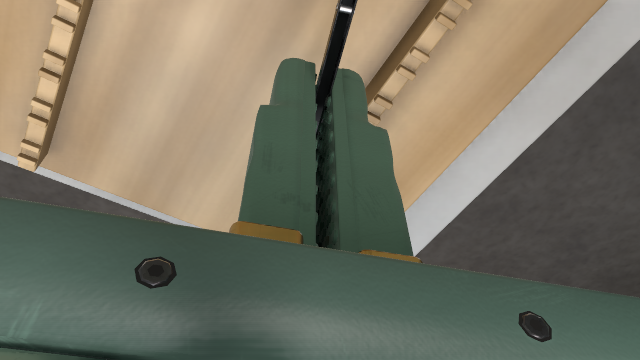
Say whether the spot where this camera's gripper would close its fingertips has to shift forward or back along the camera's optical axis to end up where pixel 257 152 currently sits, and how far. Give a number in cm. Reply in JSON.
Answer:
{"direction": "back", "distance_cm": 4.7}

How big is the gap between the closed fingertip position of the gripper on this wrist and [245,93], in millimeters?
84

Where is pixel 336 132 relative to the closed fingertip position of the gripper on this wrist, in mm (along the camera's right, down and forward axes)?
(5, 15, -33)

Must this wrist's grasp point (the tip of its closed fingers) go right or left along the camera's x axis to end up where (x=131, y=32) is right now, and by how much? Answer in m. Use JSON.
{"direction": "left", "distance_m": 0.078}

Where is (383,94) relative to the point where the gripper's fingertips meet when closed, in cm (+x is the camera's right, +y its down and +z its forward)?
(2.8, -1.0, 5.9)

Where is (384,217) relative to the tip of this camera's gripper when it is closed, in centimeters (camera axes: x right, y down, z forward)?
(1.4, 3.4, -5.4)

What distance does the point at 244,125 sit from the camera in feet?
0.779

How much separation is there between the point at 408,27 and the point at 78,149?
0.170m

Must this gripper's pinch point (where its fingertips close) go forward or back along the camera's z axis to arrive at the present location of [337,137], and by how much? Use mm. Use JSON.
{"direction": "back", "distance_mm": 35}

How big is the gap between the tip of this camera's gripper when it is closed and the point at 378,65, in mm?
77

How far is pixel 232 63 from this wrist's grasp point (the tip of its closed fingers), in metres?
0.080

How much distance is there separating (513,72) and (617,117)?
3.855ft

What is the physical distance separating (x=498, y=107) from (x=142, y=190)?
0.187m

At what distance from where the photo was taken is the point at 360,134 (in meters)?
0.117

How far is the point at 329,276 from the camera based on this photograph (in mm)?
65

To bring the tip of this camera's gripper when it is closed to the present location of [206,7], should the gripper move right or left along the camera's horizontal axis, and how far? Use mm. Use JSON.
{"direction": "left", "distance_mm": 45}

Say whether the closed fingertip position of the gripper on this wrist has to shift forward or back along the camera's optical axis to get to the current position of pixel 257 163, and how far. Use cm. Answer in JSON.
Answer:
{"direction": "back", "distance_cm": 5.0}

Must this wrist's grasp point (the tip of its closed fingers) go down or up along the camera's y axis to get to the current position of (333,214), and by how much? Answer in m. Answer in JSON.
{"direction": "down", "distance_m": 0.034}

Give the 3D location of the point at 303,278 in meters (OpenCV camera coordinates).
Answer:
(-0.002, 0.013, 0.064)

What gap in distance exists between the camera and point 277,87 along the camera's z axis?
0.424 feet
